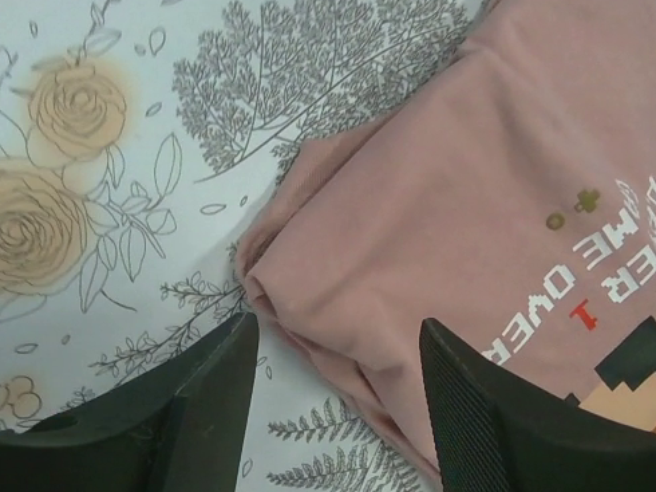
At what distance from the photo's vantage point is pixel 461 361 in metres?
0.105

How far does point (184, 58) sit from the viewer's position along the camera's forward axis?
0.177 meters

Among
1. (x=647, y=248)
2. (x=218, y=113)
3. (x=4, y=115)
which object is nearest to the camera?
(x=4, y=115)

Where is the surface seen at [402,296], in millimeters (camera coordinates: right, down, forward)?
(27, 18, 186)

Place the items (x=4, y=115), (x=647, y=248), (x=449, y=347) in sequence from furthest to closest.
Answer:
(x=647, y=248) → (x=4, y=115) → (x=449, y=347)

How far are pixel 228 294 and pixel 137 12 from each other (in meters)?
0.096

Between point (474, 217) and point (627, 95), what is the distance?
0.322ft

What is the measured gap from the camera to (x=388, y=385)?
7.11 inches

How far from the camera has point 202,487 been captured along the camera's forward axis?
9.5 cm

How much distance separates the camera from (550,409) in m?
0.081

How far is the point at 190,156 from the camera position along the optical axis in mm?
179

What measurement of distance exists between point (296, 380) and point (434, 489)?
9.1cm

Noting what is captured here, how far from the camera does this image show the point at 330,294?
17.6cm

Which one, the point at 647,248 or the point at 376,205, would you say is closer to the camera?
the point at 376,205

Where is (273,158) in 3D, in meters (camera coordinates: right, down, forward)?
(-0.020, -0.031, 0.192)

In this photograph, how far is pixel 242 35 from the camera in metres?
0.185

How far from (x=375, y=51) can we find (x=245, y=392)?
141 mm

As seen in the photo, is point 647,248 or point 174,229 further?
point 647,248

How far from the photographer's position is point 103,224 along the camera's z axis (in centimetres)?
16.8

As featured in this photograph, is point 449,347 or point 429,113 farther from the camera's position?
point 429,113

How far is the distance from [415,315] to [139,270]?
0.316 ft

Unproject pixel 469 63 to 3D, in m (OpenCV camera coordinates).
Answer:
(0.051, -0.066, 0.190)
